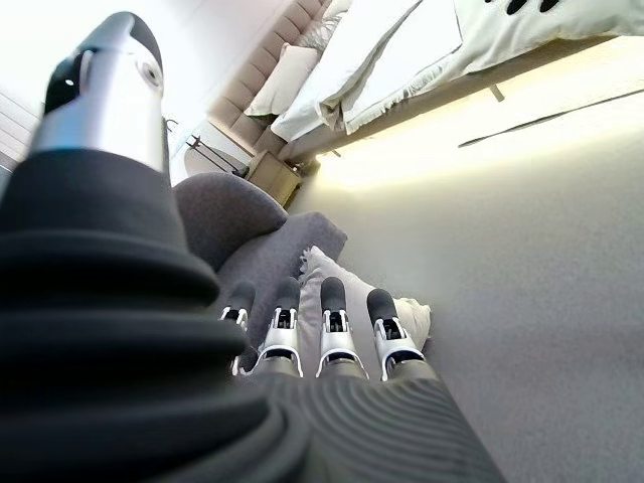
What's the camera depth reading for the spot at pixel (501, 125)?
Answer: About 0.994 meters.
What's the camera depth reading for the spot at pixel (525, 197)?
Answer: About 0.801 meters.
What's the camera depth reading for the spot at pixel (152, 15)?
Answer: About 1.989 meters.
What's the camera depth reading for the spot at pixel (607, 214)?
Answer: About 0.631 meters.
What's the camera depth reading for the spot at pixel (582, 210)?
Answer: About 0.677 meters.
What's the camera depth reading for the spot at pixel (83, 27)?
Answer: About 1.719 meters.
